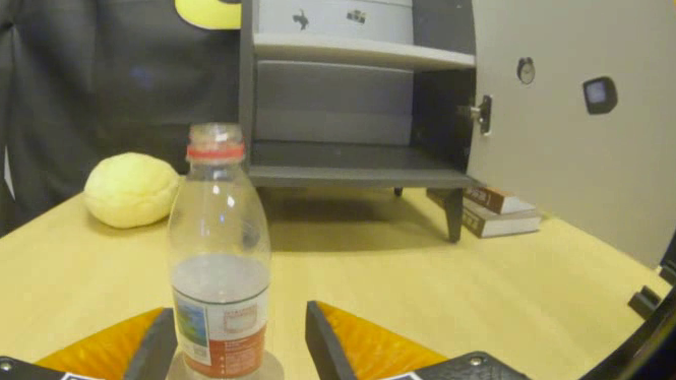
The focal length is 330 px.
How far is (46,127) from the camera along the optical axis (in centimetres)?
67.1

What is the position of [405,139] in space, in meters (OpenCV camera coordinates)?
(0.170, -0.134, 0.789)

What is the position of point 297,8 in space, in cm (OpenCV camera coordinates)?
(-6.8, -47.3, 64.3)

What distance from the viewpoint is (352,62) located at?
61.1 centimetres

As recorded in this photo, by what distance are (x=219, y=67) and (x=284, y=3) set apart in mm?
277

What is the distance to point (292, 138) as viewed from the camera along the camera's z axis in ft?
2.397

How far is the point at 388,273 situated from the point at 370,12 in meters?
0.650

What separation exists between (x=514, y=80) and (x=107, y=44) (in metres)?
0.976

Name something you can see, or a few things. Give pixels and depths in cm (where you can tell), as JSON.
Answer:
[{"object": "dark cabinet", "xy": [351, 24], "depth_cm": 68.3}, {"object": "clear plastic bottle", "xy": [219, 258]}, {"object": "wooden table", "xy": [446, 289], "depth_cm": 43.4}, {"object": "books", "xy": [500, 206], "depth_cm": 60.9}]

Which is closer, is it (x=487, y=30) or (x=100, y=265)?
(x=100, y=265)

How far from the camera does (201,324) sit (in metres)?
0.172

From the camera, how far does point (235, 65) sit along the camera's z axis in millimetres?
783

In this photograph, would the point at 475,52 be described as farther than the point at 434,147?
No

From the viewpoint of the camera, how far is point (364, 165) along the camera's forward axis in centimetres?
56.2

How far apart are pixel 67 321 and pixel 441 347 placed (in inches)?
16.36

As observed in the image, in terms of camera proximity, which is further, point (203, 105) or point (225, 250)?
point (203, 105)

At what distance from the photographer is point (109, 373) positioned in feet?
0.246

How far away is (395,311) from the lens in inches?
15.05
